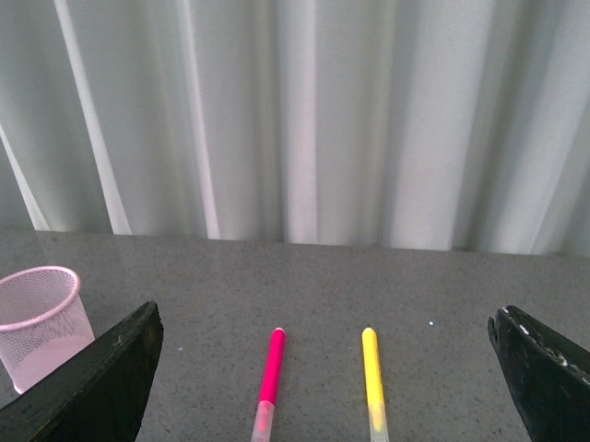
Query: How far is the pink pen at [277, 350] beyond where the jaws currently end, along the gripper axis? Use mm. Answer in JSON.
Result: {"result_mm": 242}
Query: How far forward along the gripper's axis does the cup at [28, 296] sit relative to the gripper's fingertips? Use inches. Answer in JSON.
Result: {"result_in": 9.3}
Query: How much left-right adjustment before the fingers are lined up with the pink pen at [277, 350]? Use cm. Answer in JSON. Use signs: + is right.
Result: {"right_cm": -2.0}
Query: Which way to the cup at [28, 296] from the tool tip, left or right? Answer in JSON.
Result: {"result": "left"}
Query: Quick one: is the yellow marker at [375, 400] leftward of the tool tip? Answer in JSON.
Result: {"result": false}
